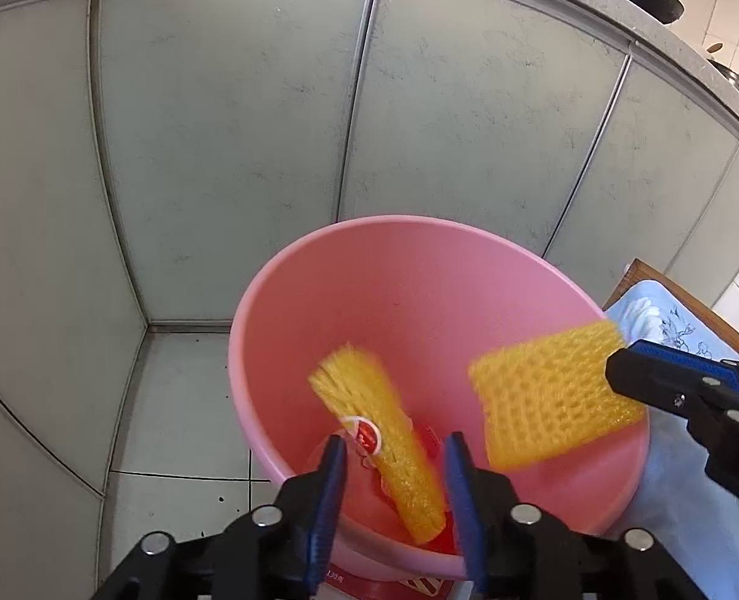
Operator: How far apart are the red box at column 401, row 596 and the surface at column 177, row 403 in real space, point to point? A rough figure will do.
Robot: It comes to 53 cm.
Operator: How far away from the viewer does the red box at column 401, row 596 sit? A rough figure will do.
Robot: Close to 27 cm.
Operator: Work out how far the pink bucket at column 524, row 276 is from the camera's viewpoint. A rough figure will do.
Robot: Approximately 26 cm.
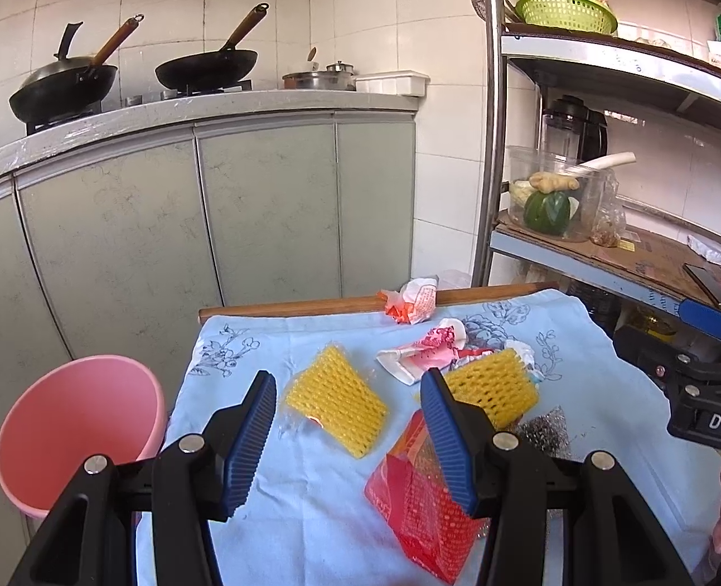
Operator: How far apart are the light blue tablecloth at column 298, row 515 and the pink bin at column 75, row 426 in real space, point to point? A rough figure will do.
Robot: It comes to 34 cm.
Operator: How far away from the viewer does the pink bin at column 75, row 426 sit? A rough figure will do.
Robot: Close to 31 cm.
Operator: Work out how far the light blue tablecloth at column 298, row 515 is from the camera's viewpoint. A rough figure will do.
Robot: Approximately 20 cm.
